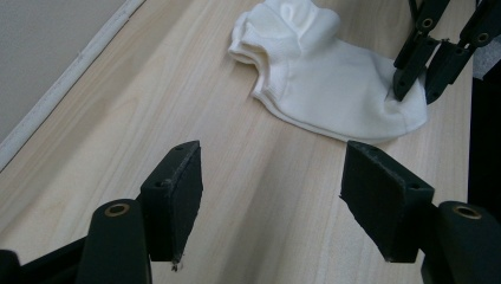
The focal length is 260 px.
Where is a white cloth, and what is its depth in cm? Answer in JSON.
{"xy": [324, 88], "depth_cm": 19.5}
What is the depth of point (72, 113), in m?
0.178
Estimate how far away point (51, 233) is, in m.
0.149
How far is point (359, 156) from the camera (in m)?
0.090
